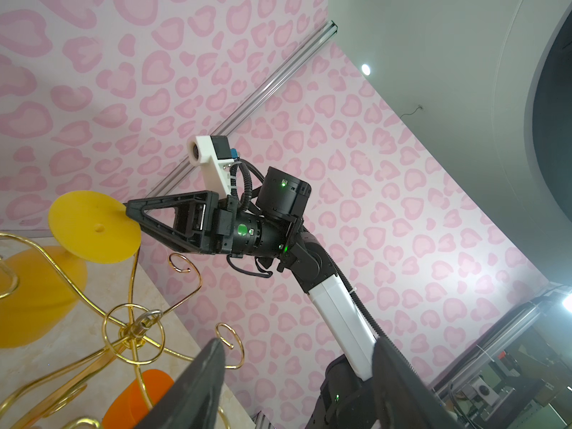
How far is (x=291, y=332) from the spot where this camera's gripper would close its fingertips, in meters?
0.762

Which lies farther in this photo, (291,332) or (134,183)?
(291,332)

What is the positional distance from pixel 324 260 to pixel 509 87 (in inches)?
79.56

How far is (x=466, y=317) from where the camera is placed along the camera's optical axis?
0.725 metres

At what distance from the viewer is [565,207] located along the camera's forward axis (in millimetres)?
1832

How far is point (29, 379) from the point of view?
0.403 m

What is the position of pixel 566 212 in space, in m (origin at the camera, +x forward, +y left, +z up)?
(1.834, -2.258, 0.017)

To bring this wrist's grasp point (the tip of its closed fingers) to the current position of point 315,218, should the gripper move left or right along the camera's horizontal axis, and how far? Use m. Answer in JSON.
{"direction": "right", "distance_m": 0.095}

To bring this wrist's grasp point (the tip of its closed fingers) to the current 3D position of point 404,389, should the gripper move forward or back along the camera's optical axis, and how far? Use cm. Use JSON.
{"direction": "back", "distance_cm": 2.9}

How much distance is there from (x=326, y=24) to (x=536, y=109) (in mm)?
1855

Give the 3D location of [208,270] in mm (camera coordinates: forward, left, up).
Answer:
(827, 260, -179)

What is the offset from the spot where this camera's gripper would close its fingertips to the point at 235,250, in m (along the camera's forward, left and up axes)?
(0.220, 0.069, 0.008)

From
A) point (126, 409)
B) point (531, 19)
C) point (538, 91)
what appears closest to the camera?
point (126, 409)

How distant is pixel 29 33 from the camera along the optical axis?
0.346 m

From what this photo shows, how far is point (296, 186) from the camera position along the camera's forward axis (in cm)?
33.8

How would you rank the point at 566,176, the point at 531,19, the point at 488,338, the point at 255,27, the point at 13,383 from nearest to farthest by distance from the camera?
the point at 13,383 < the point at 255,27 < the point at 488,338 < the point at 531,19 < the point at 566,176

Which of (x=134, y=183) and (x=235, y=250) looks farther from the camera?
(x=134, y=183)

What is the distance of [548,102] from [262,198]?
2.378 metres

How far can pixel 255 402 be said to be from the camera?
78.6cm

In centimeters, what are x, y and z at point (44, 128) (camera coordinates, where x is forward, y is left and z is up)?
(44.9, 43.1, 14.4)

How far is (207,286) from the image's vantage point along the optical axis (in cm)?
82.4

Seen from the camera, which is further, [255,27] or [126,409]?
[255,27]

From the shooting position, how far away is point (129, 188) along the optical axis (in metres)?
0.725

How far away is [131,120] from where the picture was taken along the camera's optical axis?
0.561 m

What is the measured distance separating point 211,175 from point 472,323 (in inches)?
34.16

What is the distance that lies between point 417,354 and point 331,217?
48.5 cm

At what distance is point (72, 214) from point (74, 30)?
32.7 centimetres
